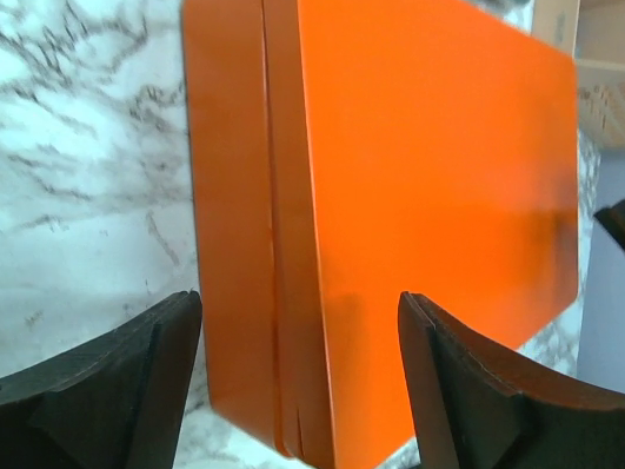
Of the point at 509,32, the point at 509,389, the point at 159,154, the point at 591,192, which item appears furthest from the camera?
the point at 591,192

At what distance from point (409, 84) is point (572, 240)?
247 mm

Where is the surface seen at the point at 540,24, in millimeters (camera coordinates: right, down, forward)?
(231, -212, 463)

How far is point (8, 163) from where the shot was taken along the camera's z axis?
0.507ft

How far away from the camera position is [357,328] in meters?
0.171

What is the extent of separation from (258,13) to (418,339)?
0.396 ft

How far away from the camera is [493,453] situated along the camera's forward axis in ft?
0.230

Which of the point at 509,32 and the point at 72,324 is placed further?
the point at 509,32

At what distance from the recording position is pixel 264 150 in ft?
0.544

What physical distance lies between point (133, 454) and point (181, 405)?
0.111 feet

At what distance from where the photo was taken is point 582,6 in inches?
19.05

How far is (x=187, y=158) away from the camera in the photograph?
0.663 feet

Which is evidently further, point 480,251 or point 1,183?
point 480,251

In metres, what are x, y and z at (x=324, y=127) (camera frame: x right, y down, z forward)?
(0.004, -0.036, 0.157)

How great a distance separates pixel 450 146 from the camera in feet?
0.716

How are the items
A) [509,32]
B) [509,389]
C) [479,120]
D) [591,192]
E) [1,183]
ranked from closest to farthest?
[509,389]
[1,183]
[479,120]
[509,32]
[591,192]

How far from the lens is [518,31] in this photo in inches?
10.76

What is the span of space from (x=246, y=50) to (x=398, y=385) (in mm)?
144

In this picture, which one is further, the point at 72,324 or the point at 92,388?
the point at 72,324

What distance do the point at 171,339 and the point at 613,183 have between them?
77.5 cm

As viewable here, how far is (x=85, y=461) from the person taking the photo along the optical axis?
0.249 ft

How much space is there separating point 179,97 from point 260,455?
183 mm

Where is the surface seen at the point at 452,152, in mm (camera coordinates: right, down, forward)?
(67, -39, 220)
